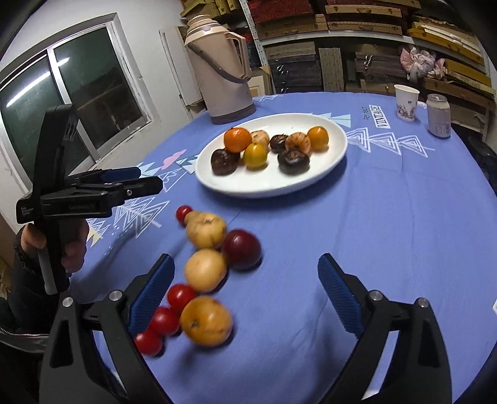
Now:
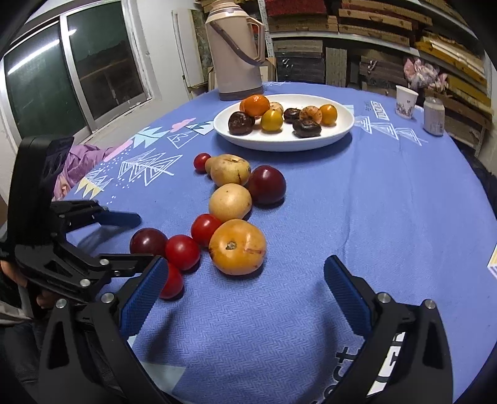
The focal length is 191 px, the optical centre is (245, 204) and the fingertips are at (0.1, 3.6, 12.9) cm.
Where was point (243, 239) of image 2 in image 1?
[205, 320]
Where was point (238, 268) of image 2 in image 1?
[205, 343]
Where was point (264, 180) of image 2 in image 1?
[236, 248]
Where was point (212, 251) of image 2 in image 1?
[182, 325]
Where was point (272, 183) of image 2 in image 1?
[245, 250]
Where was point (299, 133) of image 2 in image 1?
[284, 169]
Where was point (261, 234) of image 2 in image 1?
[223, 313]
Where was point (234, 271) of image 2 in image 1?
[202, 344]
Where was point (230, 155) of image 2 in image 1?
[204, 214]
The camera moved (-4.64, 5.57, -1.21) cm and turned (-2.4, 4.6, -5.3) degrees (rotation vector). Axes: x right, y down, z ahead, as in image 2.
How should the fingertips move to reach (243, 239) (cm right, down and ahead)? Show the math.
Match in image 1: (205, 320)
Lens distortion: too large to triangulate
Estimated depth ≈ 13.6 cm
Right of the camera = (x − centre x) × depth ÷ focal length = (243 − 245) × 13.6 ÷ 191 = -0.1 cm
Down from the camera = (y − centre y) × depth ÷ focal length = (239 − 204) × 13.6 ÷ 191 = 2.5 cm
Offset = (right, down, depth) − fingertips = (-0.1, 2.5, 13.6) − (0.1, 3.6, 12.9) = (-0.2, -1.1, 0.7) cm
Would the fingertips close on that exact spot? maybe
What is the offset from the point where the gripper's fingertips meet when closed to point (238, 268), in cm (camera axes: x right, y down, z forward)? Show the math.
Match in image 1: (205, 343)
Lens distortion: too large to triangulate
Estimated depth ≈ 13.3 cm
Right of the camera = (x − centre x) × depth ÷ focal length = (238 − 245) × 13.3 ÷ 191 = -0.5 cm
Down from the camera = (y − centre y) × depth ÷ focal length = (268 − 204) × 13.3 ÷ 191 = 4.5 cm
Offset = (right, down, depth) − fingertips = (-0.5, 4.5, 13.3) − (0.1, 3.6, 12.9) = (-0.6, 0.9, 0.4) cm
Would the fingertips close on that exact spot? maybe
